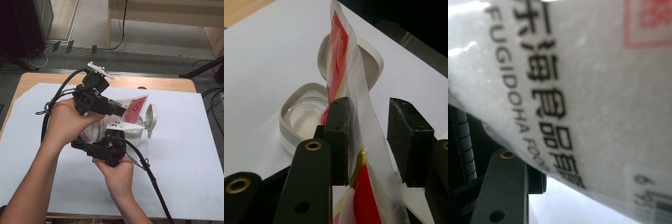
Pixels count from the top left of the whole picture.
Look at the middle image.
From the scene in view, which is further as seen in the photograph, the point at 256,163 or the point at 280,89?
the point at 280,89

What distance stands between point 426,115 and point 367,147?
0.361 metres

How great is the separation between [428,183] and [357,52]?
85 mm

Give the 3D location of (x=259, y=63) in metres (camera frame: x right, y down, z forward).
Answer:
(-0.135, -0.086, 0.371)

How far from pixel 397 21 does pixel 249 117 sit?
113.1cm

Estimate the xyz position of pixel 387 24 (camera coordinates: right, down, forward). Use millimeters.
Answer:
(322, -541, 1234)

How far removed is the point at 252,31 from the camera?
0.397 meters

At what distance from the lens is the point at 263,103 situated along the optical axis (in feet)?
1.119

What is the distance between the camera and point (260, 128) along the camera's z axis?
323mm

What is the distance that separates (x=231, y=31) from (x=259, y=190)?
406mm

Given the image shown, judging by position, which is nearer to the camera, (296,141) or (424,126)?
(424,126)

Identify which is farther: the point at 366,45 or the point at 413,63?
the point at 413,63

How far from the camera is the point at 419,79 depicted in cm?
43.6

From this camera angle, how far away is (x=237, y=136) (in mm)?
311

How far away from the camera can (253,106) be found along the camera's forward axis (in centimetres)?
33.5

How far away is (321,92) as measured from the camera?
26.6cm

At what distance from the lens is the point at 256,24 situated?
40.6cm
